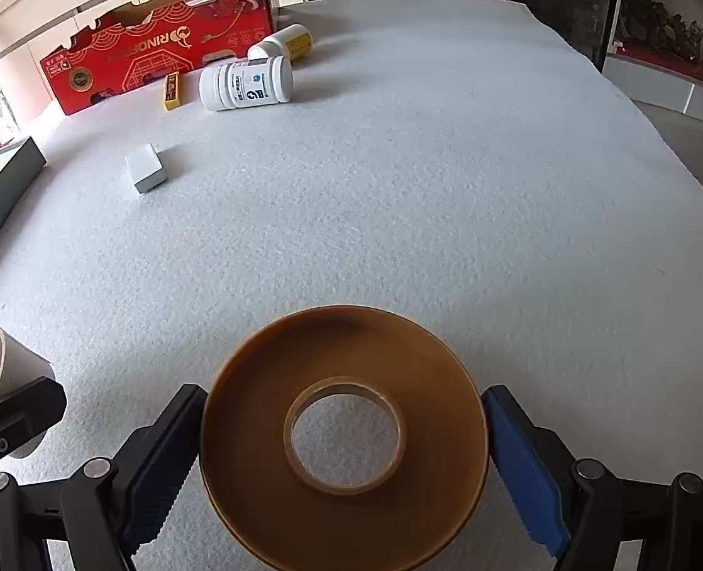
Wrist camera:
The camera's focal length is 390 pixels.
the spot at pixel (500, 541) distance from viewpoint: 10.4cm
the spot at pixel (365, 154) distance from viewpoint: 22.8cm
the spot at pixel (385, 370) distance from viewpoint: 11.1cm
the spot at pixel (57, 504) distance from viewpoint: 5.6cm
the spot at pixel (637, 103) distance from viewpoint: 122.0cm
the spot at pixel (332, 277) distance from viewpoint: 17.5cm
